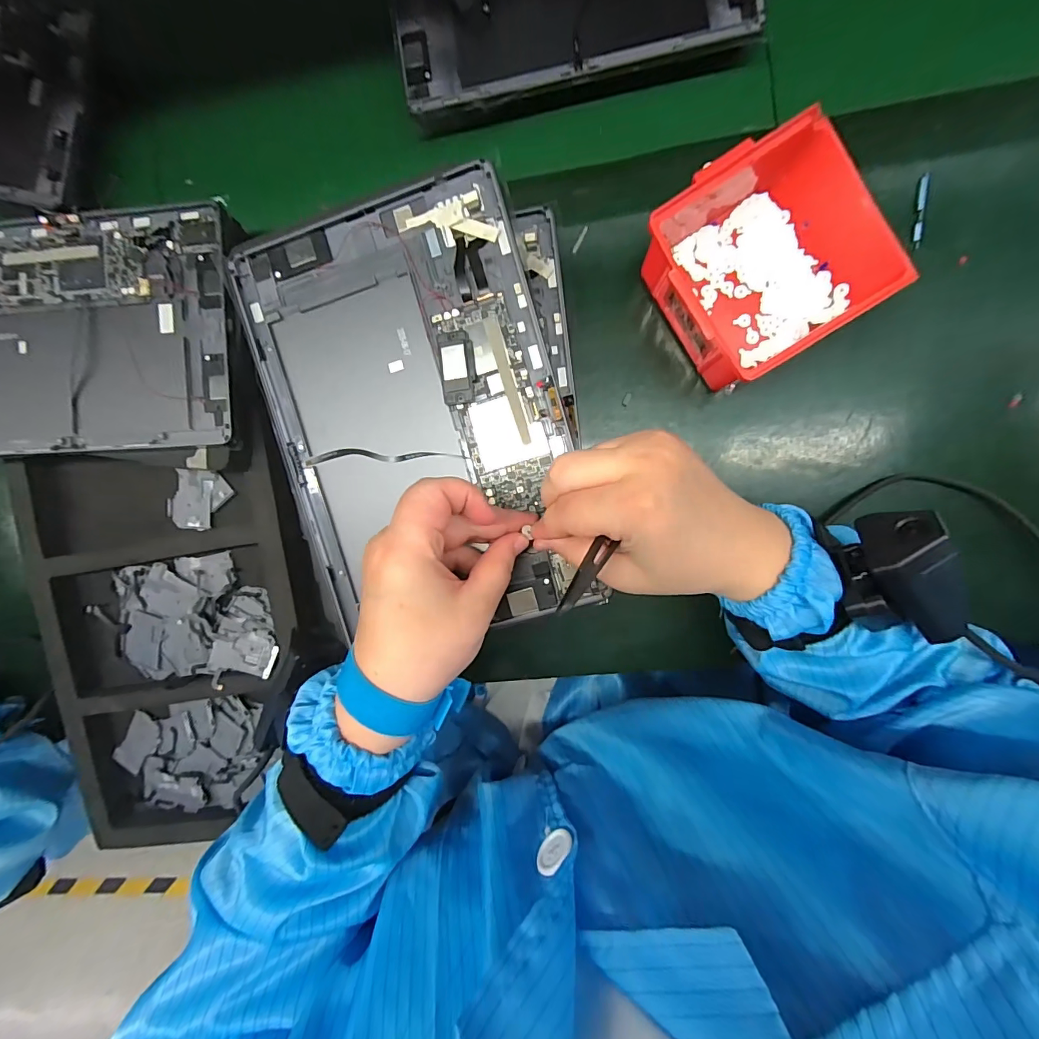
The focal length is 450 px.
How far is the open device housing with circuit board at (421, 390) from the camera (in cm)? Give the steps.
Edges: (241, 247), (354, 630)
True size ~ 23.7 cm
Size in pixels = sqrt((354 - 241)**2 + (630 - 247)**2) = 399 px
Distance = focal length * true size / size in pixels = 450 * 23.7 / 399 = 26.7 cm
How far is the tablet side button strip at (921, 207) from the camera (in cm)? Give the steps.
Edges: (925, 172), (915, 251)
True size ~ 5.6 cm
Size in pixels = sqrt((925 - 915)**2 + (251 - 172)**2) = 80 px
Distance = focal length * true size / size in pixels = 450 * 5.6 / 80 = 31.5 cm
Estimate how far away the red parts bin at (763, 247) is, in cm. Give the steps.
Edges: (661, 313), (869, 189)
True size ~ 16.0 cm
Size in pixels = sqrt((869 - 661)**2 + (313 - 189)**2) = 242 px
Distance = focal length * true size / size in pixels = 450 * 16.0 / 242 = 29.8 cm
